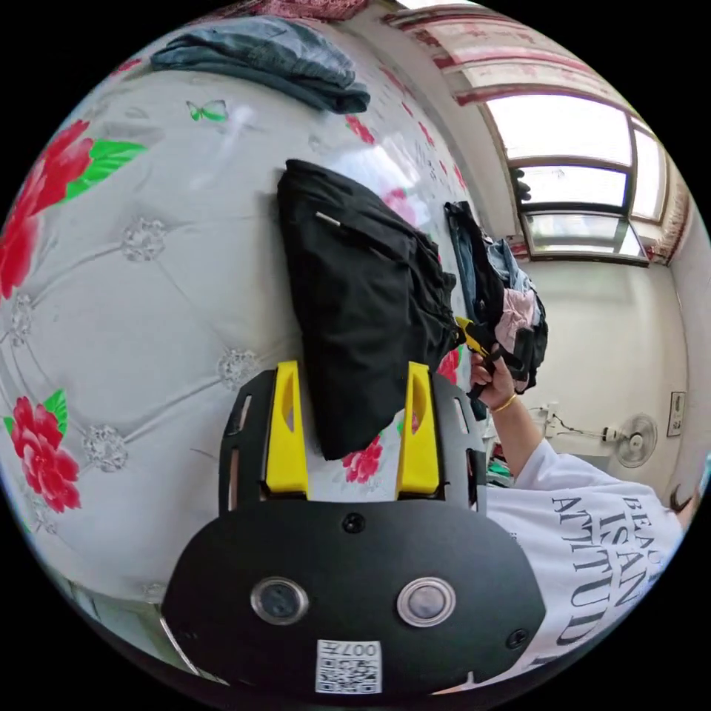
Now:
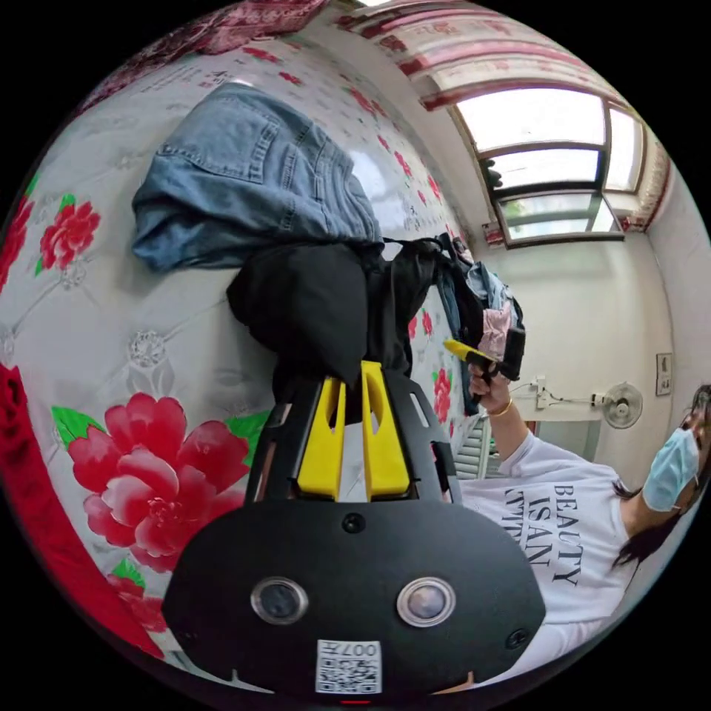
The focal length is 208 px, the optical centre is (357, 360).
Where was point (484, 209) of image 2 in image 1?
[510, 218]
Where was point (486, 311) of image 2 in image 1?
[507, 290]
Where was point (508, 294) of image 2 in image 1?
[531, 285]
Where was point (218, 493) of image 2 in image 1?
out of view
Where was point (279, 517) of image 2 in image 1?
on the gripper
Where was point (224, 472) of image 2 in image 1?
out of view
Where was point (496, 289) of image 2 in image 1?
[519, 274]
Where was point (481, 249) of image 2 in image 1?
hidden
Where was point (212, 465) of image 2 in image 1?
out of view
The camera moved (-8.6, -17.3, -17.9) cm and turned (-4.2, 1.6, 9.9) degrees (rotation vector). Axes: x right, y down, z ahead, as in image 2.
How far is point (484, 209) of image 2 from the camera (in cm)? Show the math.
In image 1: (510, 218)
Lens distortion: too large to triangulate
Depth by eye ≈ 135.8 cm
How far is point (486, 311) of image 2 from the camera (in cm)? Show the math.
In image 1: (507, 290)
Lens distortion: too large to triangulate
Depth by eye ≈ 78.4 cm
